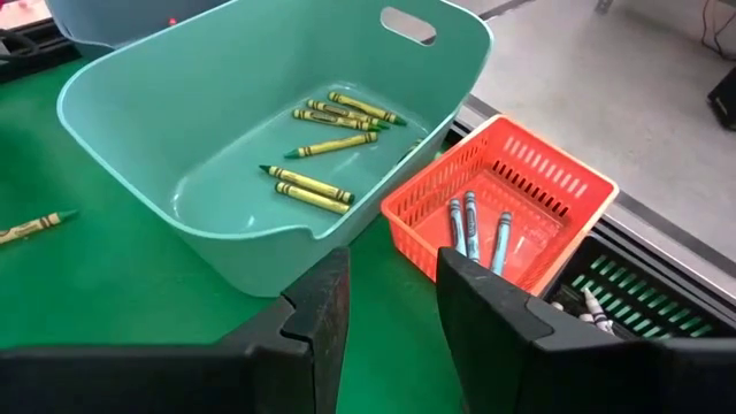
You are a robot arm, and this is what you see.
I'm trying to figure out how much farther back the surface at (671,151) is than the surface at (290,152). Any idea (cm)? No need to be exact. Something like 128 cm.
Camera distance of the surface at (675,367) (cm)? No need to be exact. Estimated at 4 cm.
What is the depth separation between the surface at (357,147) and the surface at (591,120), the farther of the two (cm)? No need to be exact. by 136 cm
Depth ordering question: the surface at (710,179) in front of the surface at (338,56) relative to the camera? no
